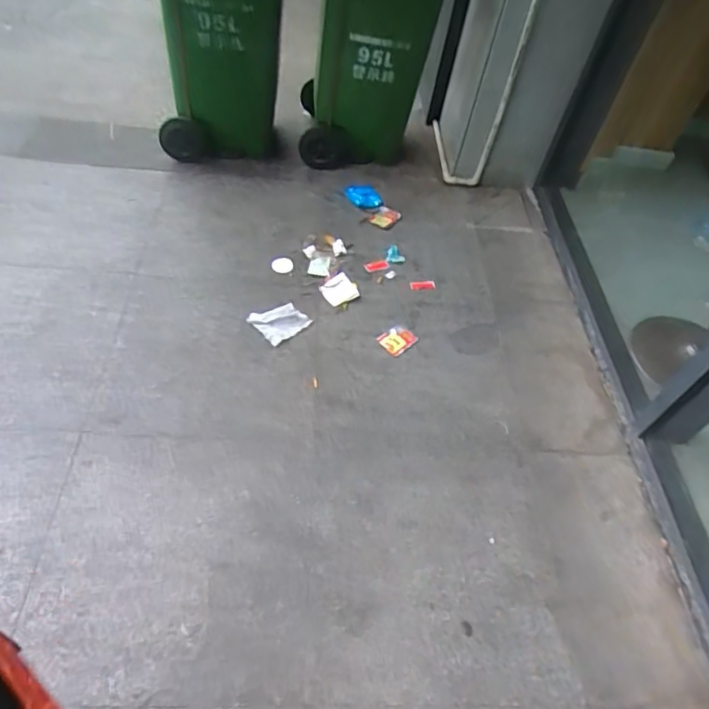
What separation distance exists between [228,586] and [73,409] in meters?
0.59

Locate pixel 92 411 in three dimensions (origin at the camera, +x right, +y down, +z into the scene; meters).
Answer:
(-0.659, 0.143, 1.355)

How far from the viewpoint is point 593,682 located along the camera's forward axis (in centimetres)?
114.4

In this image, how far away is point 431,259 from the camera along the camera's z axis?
179.0 centimetres

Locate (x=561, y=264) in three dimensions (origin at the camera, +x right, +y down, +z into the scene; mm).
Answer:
(721, -313, 1877)

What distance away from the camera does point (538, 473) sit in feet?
4.63

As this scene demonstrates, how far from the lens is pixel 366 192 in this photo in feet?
6.30

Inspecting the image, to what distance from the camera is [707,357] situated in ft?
4.07

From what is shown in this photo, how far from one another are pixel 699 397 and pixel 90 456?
152.8cm

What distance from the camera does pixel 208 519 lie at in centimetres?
124.0

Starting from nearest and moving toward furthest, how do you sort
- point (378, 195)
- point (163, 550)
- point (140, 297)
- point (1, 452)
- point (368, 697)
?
point (368, 697) < point (163, 550) < point (1, 452) < point (140, 297) < point (378, 195)

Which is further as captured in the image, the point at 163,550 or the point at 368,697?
the point at 163,550

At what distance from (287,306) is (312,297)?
0.10 metres

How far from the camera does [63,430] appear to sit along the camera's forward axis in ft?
4.40

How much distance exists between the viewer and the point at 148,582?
1178mm

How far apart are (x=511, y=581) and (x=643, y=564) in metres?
0.34

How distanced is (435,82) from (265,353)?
52.28 inches

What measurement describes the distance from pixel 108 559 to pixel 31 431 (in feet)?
1.31

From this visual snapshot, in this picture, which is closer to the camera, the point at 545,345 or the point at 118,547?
the point at 118,547

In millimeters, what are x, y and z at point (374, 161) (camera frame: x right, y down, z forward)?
(77, -744, 2070)

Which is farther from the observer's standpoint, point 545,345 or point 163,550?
point 545,345

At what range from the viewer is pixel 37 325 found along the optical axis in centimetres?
152.8

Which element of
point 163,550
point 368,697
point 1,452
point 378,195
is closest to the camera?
point 368,697
